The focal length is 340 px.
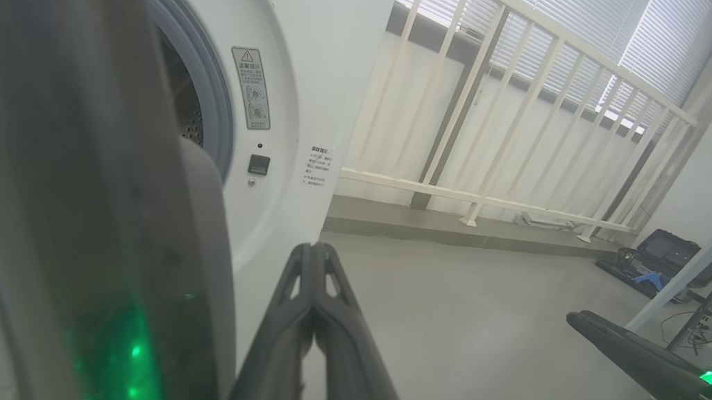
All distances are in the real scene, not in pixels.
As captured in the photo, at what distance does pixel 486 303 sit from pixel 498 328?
14.1 centimetres

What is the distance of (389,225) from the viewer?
1.515 metres

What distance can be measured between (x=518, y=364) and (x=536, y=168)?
124.5 cm

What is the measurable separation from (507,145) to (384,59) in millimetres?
789

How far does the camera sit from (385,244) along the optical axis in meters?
1.458

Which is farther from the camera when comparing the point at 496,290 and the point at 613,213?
the point at 613,213

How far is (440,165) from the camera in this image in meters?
1.683

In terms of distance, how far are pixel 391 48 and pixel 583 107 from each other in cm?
116.5

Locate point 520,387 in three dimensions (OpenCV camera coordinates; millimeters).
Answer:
(432, 494, 896)

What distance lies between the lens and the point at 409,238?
159.2cm

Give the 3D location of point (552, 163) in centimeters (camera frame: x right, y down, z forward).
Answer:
(107.6, -19.9, 195.9)

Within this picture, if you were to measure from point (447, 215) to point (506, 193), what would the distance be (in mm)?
328

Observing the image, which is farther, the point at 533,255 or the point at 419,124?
the point at 533,255

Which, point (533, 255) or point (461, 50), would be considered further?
point (533, 255)

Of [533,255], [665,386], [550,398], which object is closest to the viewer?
[665,386]

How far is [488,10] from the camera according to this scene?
143.9 cm

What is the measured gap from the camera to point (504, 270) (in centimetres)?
162.1

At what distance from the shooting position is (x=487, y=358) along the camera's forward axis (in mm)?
968

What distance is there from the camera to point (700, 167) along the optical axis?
2.352 m

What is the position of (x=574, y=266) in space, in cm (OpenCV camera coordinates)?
(123.9, 38.2, 200.9)

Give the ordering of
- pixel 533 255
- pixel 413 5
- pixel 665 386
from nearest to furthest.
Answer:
pixel 665 386, pixel 413 5, pixel 533 255

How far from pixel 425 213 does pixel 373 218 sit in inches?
16.79

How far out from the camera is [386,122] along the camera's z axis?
58.68 inches
